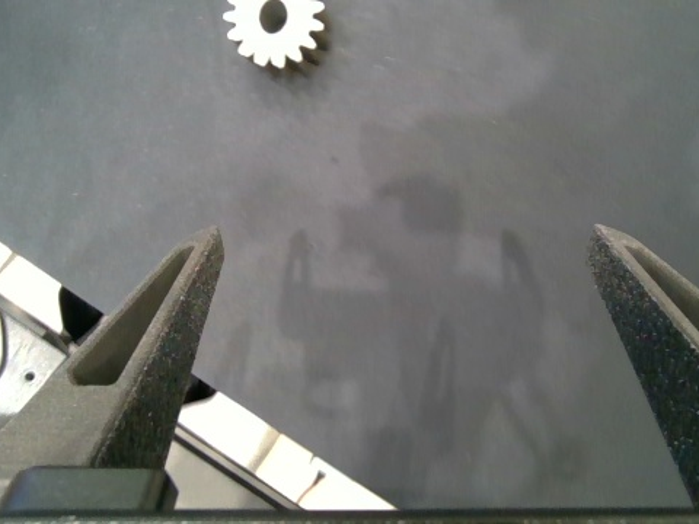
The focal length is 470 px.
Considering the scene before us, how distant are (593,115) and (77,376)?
0.226m

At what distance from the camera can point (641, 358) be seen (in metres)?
0.098

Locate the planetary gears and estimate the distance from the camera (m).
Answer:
(277, 29), 0.214 m

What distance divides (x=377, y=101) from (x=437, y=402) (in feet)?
0.512

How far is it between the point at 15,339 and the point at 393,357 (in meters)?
0.269

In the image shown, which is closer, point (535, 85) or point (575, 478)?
point (535, 85)

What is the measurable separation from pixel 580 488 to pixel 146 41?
32.0cm

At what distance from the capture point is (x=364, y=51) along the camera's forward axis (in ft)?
0.735

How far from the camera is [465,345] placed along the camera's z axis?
0.240 meters

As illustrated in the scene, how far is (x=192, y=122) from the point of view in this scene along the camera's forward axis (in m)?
0.239

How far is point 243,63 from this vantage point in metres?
0.232

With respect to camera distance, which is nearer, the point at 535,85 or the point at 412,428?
the point at 535,85

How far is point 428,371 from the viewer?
0.245 m

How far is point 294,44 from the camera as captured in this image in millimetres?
204

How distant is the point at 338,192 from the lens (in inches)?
9.29

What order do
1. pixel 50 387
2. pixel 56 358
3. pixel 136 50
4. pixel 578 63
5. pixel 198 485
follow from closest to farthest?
pixel 50 387, pixel 578 63, pixel 136 50, pixel 198 485, pixel 56 358

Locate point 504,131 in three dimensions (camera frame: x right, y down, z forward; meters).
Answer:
(0.073, -0.062, 0.221)

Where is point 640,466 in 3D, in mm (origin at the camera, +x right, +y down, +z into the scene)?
(151, 107, 240)
